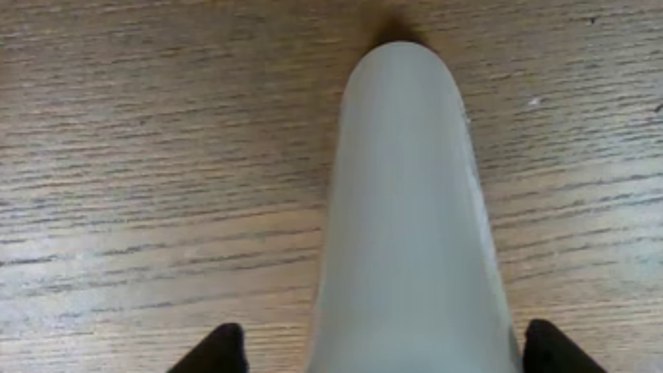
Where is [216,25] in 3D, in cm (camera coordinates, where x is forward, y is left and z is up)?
(14.3, 2.6, 3.7)

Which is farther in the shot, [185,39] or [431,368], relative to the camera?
[185,39]

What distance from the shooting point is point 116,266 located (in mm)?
183

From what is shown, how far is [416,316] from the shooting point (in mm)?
69

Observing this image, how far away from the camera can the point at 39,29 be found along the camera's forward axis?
0.15m

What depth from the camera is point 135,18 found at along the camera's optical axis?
143 mm

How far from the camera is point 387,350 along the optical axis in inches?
2.61

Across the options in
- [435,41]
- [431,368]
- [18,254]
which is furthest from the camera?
[18,254]

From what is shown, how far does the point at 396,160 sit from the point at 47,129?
10.2 cm

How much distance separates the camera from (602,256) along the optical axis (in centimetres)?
17.3

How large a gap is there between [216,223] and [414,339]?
11.4 centimetres

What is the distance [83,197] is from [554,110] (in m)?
0.12

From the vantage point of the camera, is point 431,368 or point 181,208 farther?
point 181,208

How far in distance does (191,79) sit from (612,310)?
13.7cm

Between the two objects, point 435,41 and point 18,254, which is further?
point 18,254

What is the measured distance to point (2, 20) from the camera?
0.14m

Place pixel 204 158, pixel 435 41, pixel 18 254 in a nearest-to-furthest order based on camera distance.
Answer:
pixel 435 41 < pixel 204 158 < pixel 18 254

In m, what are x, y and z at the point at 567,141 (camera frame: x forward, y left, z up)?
(0.153, -0.060, 0.011)

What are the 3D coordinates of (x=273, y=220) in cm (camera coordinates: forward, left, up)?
(17.2, 1.5, -0.9)

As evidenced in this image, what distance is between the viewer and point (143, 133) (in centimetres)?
15.9

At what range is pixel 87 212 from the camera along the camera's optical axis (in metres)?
0.17

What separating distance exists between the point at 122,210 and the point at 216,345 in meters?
0.09
